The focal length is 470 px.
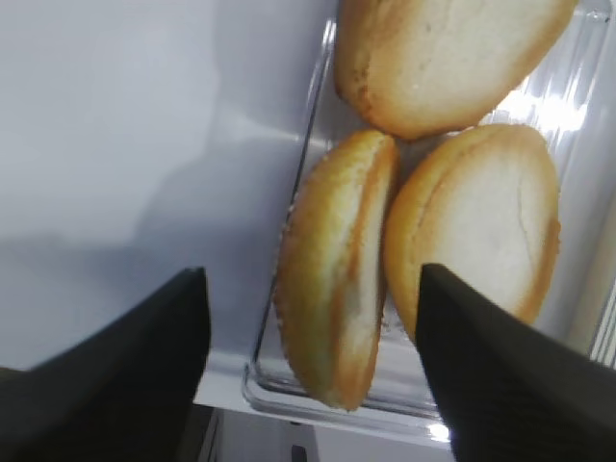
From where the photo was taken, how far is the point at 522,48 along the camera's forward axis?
6.91 inches

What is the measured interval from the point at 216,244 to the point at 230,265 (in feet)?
0.037

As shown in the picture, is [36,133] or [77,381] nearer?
[77,381]

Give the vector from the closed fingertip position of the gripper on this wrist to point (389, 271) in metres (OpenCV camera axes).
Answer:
(0.026, -0.007, 0.039)

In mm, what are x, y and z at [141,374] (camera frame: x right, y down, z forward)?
(-27, 27, 77)

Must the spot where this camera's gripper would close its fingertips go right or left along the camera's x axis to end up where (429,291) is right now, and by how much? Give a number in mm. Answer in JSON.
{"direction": "right", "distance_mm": 27}

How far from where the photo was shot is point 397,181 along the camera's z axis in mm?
174

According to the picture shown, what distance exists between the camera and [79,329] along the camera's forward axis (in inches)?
8.35

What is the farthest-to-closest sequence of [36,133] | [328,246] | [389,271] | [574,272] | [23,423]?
1. [574,272]
2. [36,133]
3. [389,271]
4. [328,246]
5. [23,423]

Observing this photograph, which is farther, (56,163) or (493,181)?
(56,163)

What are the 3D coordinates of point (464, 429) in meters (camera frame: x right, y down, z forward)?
(0.030, 0.043, 0.094)

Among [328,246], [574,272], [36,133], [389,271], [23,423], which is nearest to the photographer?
[23,423]

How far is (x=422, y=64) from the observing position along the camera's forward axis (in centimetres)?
15.8

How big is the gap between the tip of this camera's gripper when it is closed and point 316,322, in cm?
1.1

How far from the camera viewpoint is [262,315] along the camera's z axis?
21.9 cm

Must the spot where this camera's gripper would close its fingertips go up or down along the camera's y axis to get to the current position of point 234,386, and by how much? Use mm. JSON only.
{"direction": "down", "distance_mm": 55}

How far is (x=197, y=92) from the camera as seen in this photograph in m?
0.202

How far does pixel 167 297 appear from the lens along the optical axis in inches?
3.87

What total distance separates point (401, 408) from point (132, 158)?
6.79 inches

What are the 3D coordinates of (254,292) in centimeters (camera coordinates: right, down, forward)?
(-2.5, 3.8, 21.7)

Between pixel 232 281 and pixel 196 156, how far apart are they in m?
0.058

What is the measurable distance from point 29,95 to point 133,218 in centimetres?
6.5

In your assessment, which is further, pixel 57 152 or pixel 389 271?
pixel 57 152

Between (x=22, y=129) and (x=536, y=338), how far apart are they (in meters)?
0.204

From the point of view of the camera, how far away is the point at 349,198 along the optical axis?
0.128 metres

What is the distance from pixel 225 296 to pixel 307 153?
0.075 metres

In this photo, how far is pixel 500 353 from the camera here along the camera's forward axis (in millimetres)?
77
